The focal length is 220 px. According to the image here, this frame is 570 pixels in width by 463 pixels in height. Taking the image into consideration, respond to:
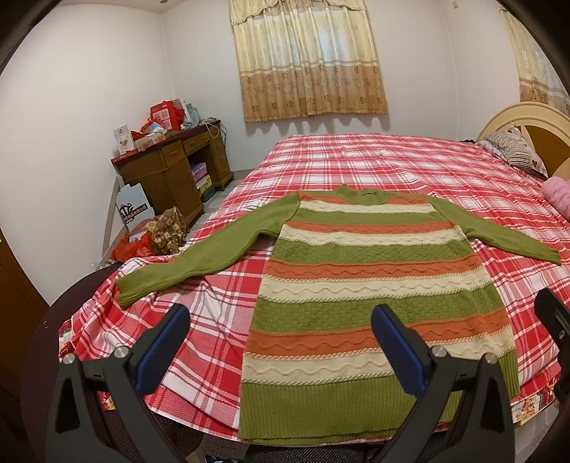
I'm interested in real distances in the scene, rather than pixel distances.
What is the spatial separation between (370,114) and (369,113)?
0.034ft

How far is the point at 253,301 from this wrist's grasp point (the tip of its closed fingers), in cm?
19.9

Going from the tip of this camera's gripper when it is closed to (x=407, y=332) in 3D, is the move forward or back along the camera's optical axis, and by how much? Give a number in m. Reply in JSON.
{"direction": "back", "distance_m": 0.055}

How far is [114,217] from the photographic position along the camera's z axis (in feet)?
4.74

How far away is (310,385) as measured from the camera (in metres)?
0.22

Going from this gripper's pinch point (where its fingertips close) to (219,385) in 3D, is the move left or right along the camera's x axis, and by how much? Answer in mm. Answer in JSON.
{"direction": "left", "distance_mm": 76}

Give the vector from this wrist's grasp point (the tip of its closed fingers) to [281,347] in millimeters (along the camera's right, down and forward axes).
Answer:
(6, 100, 128)

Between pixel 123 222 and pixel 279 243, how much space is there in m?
1.78

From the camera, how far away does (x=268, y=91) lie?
1834 millimetres

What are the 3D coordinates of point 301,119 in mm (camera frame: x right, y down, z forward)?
(247, -1300, 2028)

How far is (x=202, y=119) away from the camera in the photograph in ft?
7.02

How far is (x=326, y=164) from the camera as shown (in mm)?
779

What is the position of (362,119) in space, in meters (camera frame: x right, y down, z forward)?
(0.881, -1.290, 1.880)

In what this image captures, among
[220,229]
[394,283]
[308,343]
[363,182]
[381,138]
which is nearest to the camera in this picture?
[308,343]

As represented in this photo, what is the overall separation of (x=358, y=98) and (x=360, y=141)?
110.5 cm

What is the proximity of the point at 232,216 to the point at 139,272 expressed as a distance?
0.25m

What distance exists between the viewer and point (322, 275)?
0.33 metres

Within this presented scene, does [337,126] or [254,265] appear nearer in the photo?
[254,265]

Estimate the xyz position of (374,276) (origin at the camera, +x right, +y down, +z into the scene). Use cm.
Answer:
(15.0, 5.2, 31.3)

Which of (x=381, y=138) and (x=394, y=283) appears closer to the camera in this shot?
(x=394, y=283)

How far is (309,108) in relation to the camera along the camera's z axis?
1.85m

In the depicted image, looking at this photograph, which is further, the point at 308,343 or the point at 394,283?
the point at 394,283

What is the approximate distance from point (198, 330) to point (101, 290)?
0.845 feet

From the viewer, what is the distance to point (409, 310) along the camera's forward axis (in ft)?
0.84

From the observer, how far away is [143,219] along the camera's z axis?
159.5 centimetres

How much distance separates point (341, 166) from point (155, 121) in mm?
1958

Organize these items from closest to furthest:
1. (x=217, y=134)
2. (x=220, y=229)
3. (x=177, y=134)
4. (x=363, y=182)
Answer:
(x=220, y=229)
(x=363, y=182)
(x=177, y=134)
(x=217, y=134)
